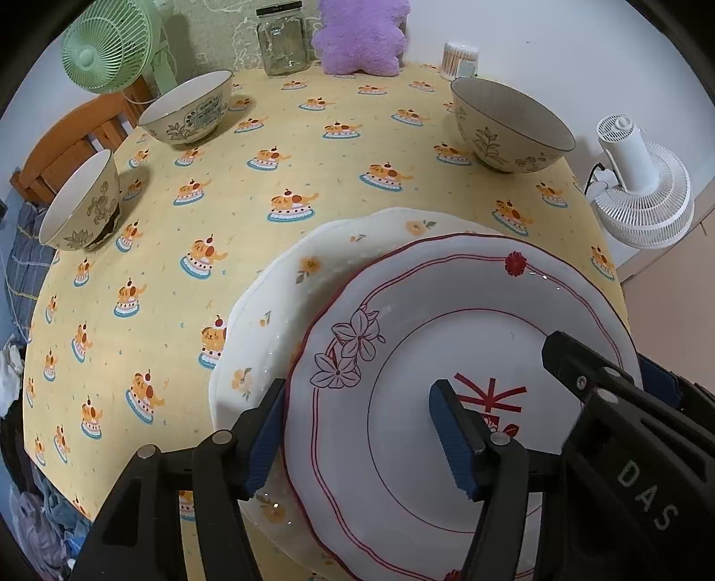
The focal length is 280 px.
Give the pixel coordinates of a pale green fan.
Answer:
[104, 46]

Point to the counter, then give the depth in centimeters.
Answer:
(277, 148), 22.9 centimeters

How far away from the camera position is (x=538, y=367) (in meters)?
0.119

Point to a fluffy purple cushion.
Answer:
[359,35]

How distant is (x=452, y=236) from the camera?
0.425 feet

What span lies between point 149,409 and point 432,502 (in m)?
0.189

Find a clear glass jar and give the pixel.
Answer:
(282, 43)

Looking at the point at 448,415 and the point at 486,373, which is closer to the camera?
the point at 448,415

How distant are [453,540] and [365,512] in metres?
0.046

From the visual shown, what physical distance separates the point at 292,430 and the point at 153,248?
8.31 inches

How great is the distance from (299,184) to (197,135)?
0.535 ft

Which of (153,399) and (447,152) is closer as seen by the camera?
(153,399)

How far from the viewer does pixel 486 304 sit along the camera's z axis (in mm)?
130

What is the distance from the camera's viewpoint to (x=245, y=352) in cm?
12.0

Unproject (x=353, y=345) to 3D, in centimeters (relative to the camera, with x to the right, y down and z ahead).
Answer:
(-0.3, 1.5, 11.9)

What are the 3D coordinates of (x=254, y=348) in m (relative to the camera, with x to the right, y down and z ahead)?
(-0.049, 0.017, 0.120)

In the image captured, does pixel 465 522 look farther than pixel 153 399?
No

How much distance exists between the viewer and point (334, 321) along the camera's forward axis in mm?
118

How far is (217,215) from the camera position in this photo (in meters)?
0.199

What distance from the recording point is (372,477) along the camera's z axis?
0.102 meters

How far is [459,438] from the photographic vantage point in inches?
3.03
